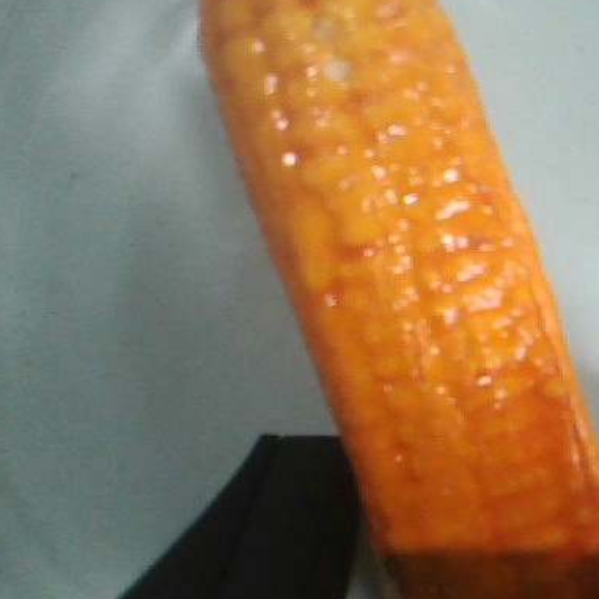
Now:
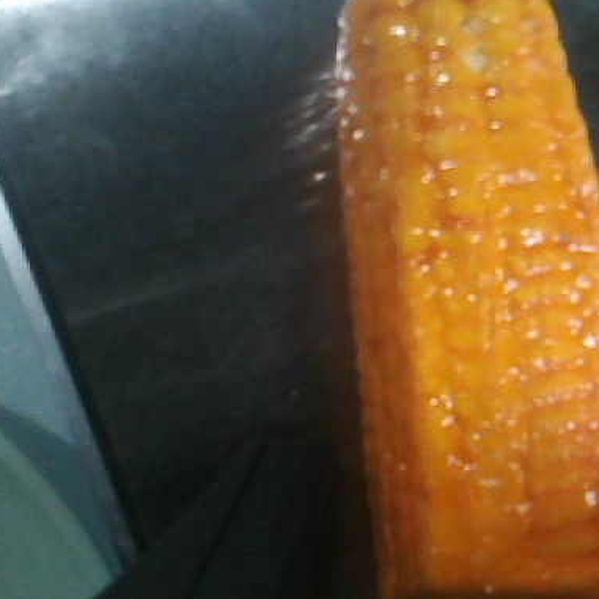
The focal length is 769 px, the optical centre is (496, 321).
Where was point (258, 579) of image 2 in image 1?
on the gripper
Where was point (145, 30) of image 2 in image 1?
out of view
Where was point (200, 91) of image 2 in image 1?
out of view
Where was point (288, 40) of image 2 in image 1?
out of view
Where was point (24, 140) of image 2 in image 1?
out of view
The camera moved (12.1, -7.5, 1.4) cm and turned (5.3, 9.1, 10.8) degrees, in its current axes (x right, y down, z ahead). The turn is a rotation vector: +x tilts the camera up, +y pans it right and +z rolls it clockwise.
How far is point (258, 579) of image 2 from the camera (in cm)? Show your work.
Match in image 1: it moves with the camera, so can't triangulate
Estimated depth ≈ 8.5 cm
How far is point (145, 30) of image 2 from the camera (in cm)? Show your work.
Match in image 1: out of view, so can't triangulate
Estimated depth ≈ 12.6 cm
